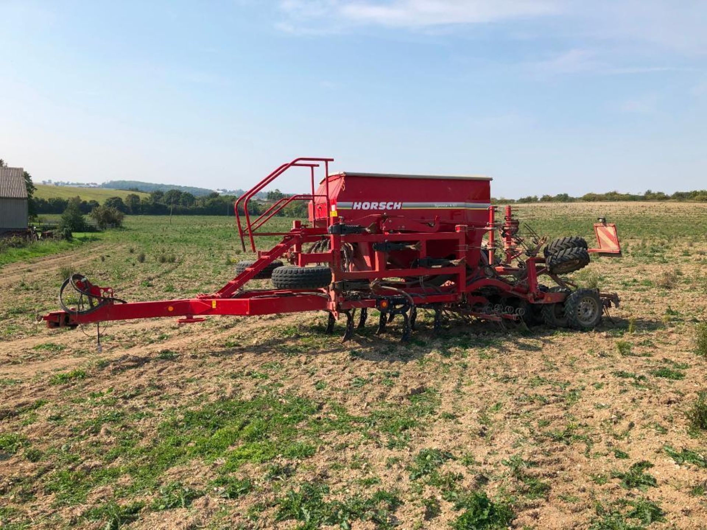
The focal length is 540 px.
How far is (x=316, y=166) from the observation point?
9.20 meters

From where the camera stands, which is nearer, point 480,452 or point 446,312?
point 480,452

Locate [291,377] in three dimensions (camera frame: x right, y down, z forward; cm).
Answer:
(-83, 151, 727)

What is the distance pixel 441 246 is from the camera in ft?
33.5

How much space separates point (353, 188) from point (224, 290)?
2.73 m

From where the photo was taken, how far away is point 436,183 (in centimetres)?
996

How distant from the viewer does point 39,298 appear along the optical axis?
13852 mm

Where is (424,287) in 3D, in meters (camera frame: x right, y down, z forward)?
(1.25, 0.40, 9.65)

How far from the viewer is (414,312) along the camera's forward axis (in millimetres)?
9711

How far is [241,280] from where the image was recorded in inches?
340

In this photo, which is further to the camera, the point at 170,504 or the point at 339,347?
the point at 339,347

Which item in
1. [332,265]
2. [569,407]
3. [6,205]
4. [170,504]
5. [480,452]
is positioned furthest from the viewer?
[6,205]

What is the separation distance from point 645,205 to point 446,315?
6897cm

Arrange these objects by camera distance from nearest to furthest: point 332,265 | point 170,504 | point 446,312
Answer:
point 170,504 → point 332,265 → point 446,312

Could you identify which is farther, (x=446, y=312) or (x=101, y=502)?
(x=446, y=312)

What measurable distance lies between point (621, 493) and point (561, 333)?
550cm

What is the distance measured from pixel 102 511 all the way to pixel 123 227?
5946cm

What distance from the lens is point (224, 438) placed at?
536 centimetres

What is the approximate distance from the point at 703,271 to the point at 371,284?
42.1ft

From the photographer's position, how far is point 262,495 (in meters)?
4.33

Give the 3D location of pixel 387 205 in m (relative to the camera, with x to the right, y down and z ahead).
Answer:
(0.59, -1.04, 9.52)

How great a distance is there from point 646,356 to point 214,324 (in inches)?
301

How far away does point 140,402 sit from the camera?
6.36m
